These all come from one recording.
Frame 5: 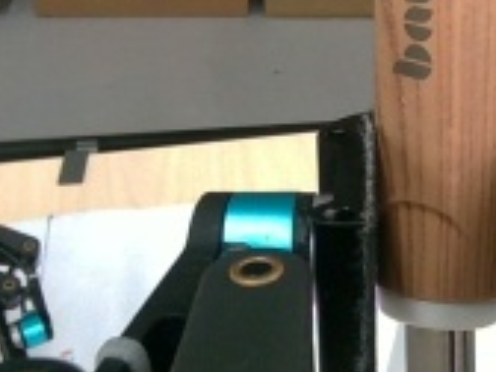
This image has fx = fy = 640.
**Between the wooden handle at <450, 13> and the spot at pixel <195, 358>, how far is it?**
2.3 in.

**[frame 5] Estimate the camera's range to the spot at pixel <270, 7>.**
81.7 in.

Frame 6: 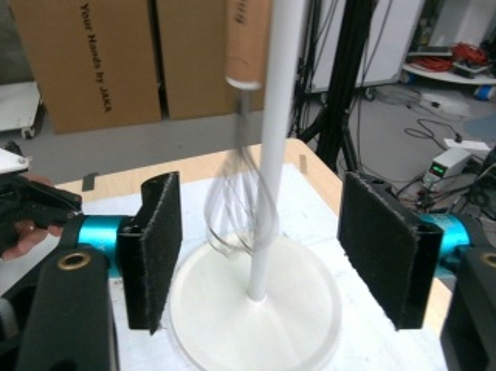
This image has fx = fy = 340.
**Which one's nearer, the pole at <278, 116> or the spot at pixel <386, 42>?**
The pole at <278, 116>.

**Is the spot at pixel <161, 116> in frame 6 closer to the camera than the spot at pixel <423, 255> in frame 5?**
No.

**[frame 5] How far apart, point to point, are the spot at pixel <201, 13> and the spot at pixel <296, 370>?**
83.4 in.

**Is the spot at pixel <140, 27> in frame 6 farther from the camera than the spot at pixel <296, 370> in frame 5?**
Yes.

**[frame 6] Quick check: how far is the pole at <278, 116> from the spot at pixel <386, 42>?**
94.1 in.

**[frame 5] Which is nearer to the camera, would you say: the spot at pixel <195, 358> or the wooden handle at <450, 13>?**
The spot at pixel <195, 358>.

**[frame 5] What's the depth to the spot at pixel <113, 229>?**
21.8 in.

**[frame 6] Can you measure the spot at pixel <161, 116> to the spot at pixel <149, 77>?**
11.3 in.

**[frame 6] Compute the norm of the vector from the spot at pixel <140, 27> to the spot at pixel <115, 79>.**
12.7 in.

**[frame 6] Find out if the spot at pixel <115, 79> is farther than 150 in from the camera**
No.

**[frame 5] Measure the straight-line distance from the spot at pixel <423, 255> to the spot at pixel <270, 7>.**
81.5 in.

